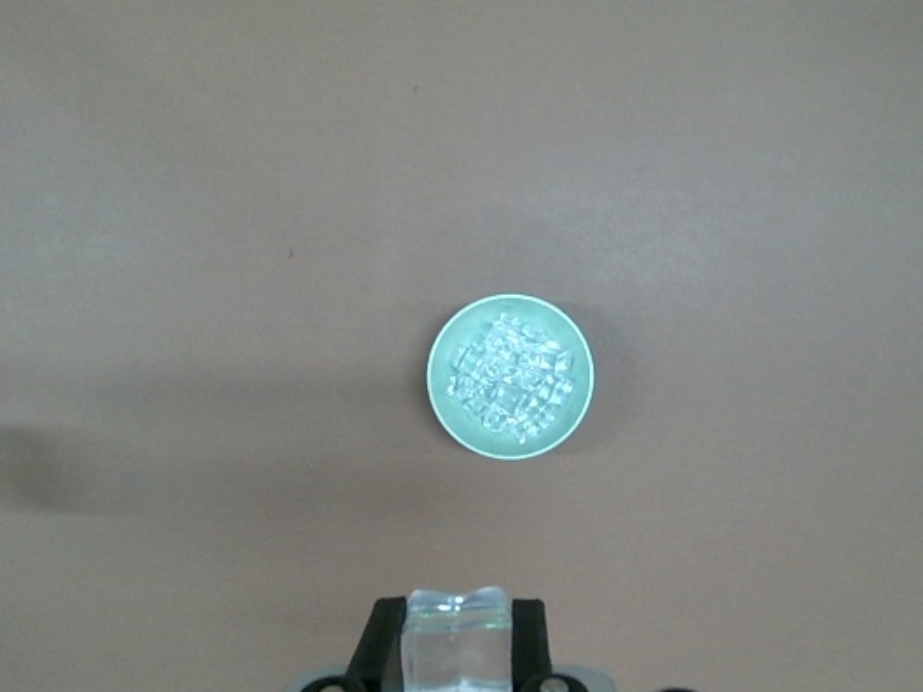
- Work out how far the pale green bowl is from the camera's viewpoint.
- 22.4 in
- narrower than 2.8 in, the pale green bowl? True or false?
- false
